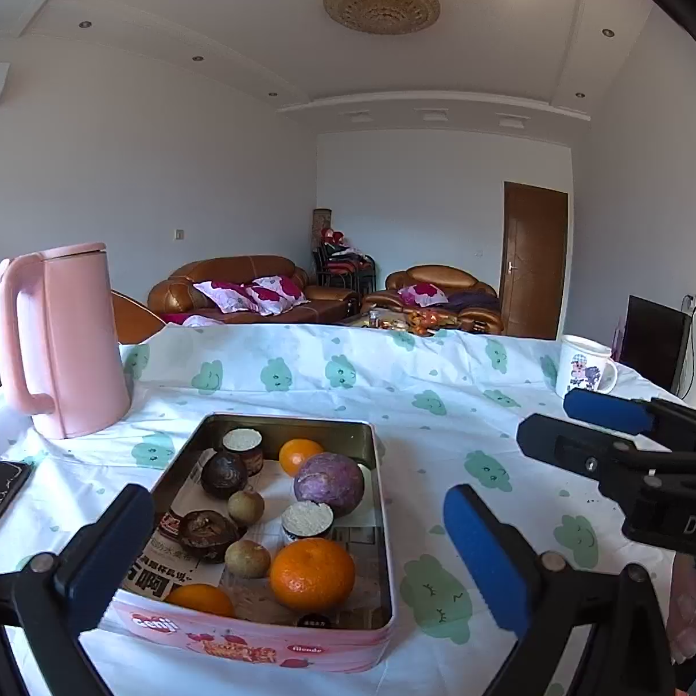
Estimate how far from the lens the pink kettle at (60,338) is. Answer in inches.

Depth: 12.2 in.

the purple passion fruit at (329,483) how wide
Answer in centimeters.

Around 4.9 cm across.

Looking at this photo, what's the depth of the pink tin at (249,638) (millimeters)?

Somewhere near 127 mm.

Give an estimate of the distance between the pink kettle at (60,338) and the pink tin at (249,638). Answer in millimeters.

approx 338 mm

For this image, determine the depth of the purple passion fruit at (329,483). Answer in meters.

I'd estimate 0.227 m.

